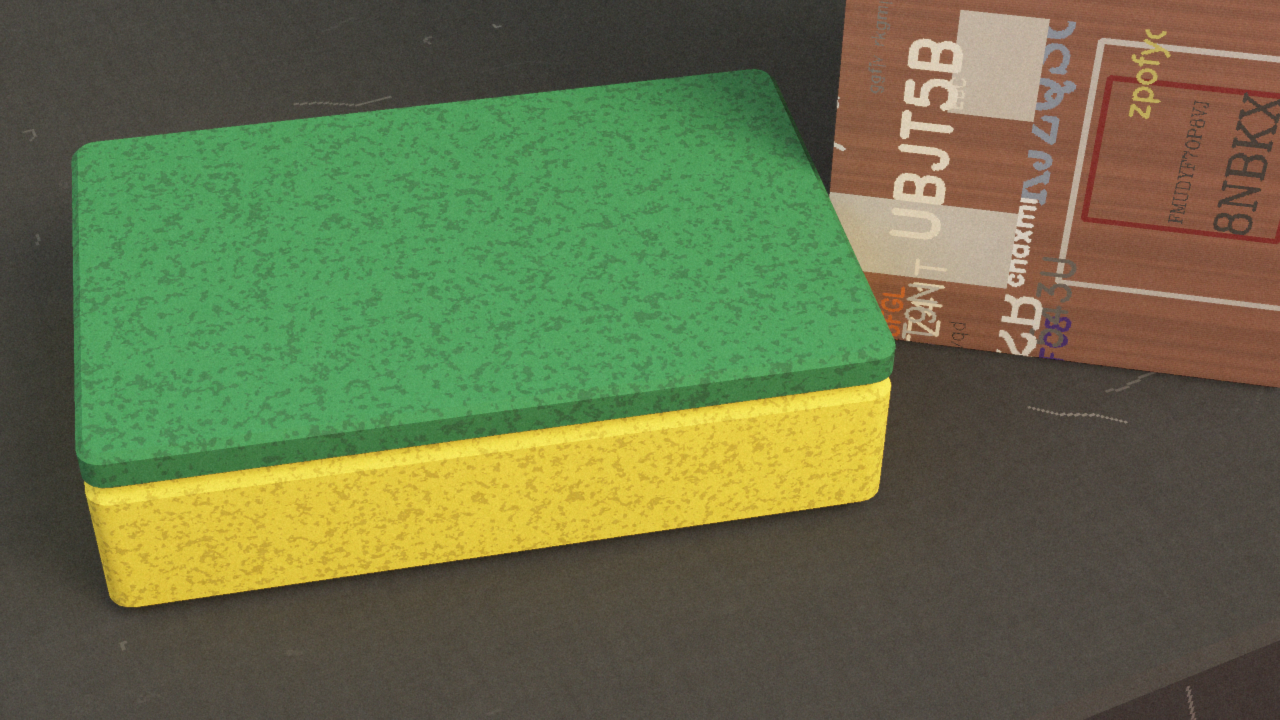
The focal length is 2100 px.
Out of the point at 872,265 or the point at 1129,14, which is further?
the point at 872,265

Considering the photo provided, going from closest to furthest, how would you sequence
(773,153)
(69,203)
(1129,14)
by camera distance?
(1129,14) < (773,153) < (69,203)

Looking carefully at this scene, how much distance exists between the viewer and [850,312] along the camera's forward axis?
0.910 ft

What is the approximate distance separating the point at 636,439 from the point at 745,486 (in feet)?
0.062

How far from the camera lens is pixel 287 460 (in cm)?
26.2

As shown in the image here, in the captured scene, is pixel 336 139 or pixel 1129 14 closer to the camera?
pixel 1129 14

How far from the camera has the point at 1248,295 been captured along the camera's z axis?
0.299 meters

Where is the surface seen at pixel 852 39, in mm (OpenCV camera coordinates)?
(29, -43, 283)

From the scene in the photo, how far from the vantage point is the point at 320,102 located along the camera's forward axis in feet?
1.191

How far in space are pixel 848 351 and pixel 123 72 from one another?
0.527 ft

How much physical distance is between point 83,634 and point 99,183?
66 mm

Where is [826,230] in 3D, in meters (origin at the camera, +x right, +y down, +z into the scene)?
(0.026, -0.018, 0.291)

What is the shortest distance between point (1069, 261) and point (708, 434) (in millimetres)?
64

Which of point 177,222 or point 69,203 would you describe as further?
point 69,203

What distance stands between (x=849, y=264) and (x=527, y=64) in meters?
0.107

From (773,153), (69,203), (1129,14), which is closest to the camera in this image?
(1129,14)

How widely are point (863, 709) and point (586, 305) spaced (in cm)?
6.4

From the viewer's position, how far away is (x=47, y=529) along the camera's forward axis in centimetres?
28.6

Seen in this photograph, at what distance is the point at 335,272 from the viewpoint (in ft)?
0.928

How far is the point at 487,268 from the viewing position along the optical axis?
28.4 cm

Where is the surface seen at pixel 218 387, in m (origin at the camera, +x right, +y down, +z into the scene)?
(-0.053, 0.003, 0.265)

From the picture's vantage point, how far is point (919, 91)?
287mm

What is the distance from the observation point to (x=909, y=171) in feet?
0.971
